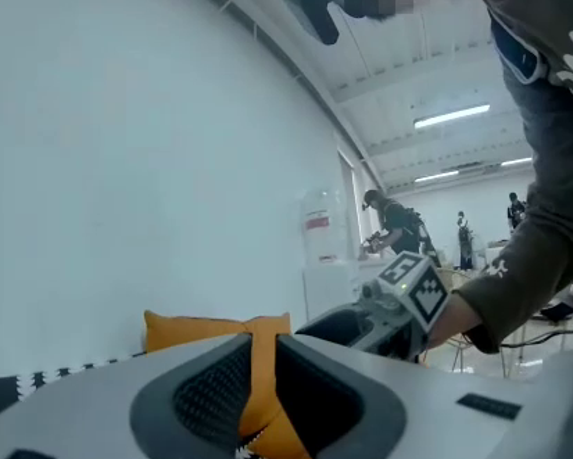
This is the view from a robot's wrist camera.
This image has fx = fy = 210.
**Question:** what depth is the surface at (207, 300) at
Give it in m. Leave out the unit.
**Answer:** 0.71

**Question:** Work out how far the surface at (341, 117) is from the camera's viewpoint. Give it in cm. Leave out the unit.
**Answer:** 261

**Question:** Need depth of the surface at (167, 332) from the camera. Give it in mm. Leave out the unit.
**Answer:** 469

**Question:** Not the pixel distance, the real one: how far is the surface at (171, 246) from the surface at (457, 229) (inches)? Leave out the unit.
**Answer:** 239

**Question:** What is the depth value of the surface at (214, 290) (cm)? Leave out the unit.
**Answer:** 75

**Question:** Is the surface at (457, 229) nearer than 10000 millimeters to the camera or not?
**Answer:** Yes

